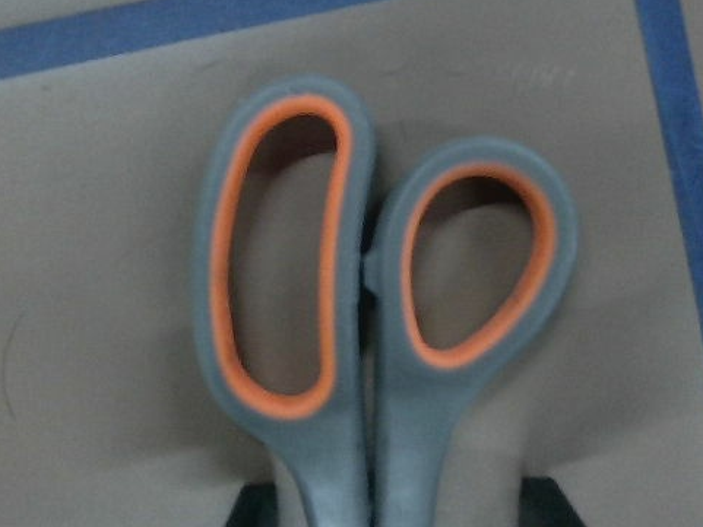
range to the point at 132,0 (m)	0.144
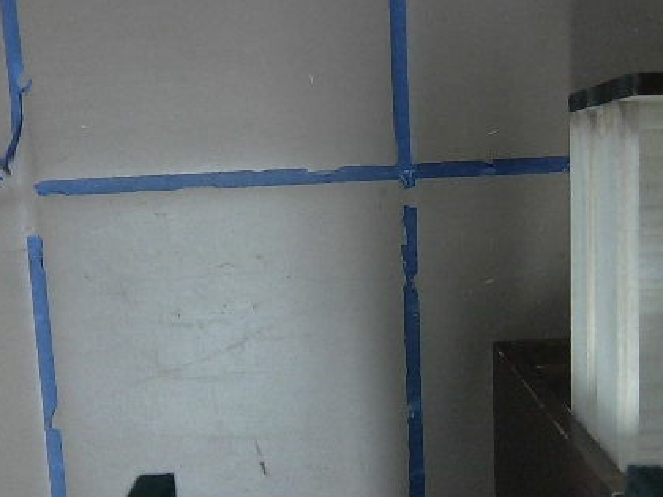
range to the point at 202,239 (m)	0.472
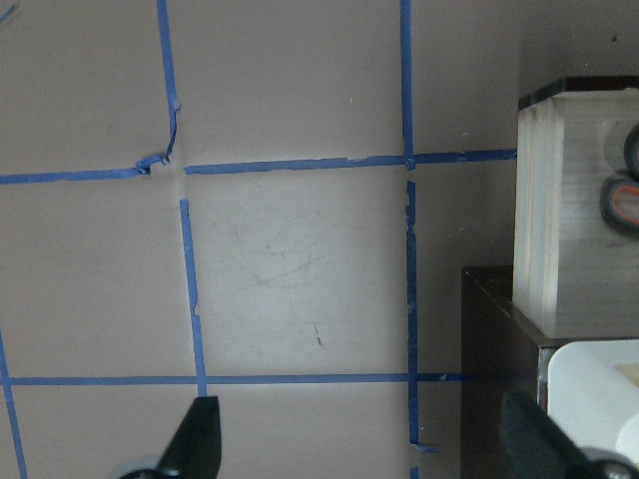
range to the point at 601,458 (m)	0.227
